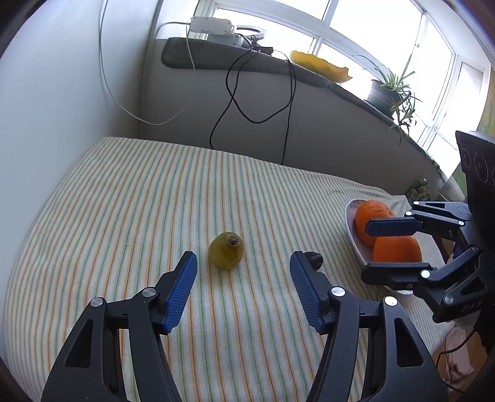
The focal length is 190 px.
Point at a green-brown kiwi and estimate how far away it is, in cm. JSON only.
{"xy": [226, 250], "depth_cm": 15.7}
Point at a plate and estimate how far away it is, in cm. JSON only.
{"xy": [351, 216], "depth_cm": 24.3}
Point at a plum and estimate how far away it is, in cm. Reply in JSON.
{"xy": [314, 258], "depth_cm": 17.9}
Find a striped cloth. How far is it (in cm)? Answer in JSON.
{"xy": [155, 201], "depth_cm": 19.7}
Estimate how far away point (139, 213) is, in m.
0.180
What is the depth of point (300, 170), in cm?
34.0
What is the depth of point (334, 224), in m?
0.258
